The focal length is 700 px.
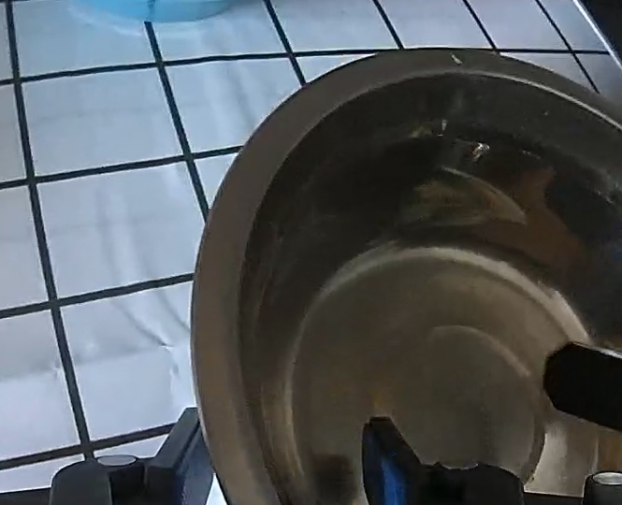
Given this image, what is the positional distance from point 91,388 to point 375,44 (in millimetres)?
167

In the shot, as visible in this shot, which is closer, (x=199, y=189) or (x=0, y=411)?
(x=0, y=411)

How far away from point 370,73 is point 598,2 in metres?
0.173

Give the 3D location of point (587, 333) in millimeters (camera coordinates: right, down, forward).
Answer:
(84, 24, 199)

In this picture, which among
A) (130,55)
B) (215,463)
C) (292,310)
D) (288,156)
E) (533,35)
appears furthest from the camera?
(533,35)

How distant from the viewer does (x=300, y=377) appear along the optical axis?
0.165 metres

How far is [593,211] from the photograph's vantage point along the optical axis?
0.191 meters

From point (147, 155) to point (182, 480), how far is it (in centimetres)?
12.8

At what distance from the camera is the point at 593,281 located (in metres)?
0.196

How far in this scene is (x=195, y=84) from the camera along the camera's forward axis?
224mm

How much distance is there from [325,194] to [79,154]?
82 mm

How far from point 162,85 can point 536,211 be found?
12.3cm

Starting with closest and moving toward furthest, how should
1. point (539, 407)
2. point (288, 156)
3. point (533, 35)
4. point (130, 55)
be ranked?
1. point (288, 156)
2. point (539, 407)
3. point (130, 55)
4. point (533, 35)

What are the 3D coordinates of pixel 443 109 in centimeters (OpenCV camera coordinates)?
(3.3, -3.6, 17.1)

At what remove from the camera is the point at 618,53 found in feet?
0.880

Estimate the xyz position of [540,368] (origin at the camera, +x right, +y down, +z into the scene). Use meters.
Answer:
(0.067, 0.034, 0.194)

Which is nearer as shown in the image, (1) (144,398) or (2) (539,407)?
(1) (144,398)

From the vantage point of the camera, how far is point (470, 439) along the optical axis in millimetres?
180

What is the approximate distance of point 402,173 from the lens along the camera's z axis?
6.98 inches

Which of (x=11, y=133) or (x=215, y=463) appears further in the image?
(x=11, y=133)

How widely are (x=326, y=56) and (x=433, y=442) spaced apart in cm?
14.3

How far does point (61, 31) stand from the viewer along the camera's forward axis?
0.219 metres

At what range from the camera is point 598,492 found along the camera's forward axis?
0.284ft
